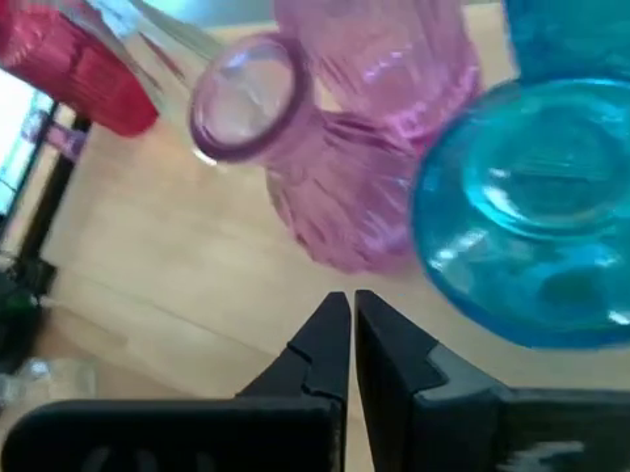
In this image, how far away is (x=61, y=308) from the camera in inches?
20.74

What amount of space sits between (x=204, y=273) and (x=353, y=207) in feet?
0.421

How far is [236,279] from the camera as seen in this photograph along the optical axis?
233mm

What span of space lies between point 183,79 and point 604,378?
0.217 metres

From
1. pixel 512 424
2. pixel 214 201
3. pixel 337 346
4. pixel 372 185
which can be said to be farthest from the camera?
pixel 214 201

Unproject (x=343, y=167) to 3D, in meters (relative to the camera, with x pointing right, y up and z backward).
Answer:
(0.009, 0.022, -0.138)

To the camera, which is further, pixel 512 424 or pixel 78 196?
pixel 78 196

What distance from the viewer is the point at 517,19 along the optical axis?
0.109m

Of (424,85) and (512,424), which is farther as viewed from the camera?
(424,85)

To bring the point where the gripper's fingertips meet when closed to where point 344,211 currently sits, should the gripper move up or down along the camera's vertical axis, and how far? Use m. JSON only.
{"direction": "up", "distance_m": 0.027}

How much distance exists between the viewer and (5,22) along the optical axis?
228 millimetres

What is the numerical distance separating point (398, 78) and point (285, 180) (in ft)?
0.184

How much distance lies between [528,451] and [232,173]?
23.6 cm

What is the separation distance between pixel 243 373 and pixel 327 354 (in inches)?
13.25

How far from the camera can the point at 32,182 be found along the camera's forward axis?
61.9cm

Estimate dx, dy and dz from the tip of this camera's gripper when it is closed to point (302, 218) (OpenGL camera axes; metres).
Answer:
(-0.014, 0.025, -0.041)

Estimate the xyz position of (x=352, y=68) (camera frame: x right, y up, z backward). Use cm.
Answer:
(1.3, 5.8, -14.7)

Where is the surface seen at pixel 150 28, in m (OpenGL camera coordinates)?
(-0.075, 0.095, -0.192)

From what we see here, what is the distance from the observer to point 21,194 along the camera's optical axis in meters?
0.630

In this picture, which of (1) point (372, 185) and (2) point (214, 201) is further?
(2) point (214, 201)

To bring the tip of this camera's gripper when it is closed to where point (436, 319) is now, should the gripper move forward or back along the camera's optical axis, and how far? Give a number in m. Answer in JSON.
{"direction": "forward", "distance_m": 0.071}

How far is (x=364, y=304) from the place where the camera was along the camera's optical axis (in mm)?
95

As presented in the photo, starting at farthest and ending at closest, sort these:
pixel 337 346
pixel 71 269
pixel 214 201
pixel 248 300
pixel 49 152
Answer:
1. pixel 49 152
2. pixel 71 269
3. pixel 214 201
4. pixel 248 300
5. pixel 337 346

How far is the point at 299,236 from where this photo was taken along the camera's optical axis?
159 millimetres

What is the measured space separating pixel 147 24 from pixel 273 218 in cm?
11.0

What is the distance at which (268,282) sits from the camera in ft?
0.732

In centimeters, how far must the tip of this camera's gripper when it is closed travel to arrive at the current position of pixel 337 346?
3.6
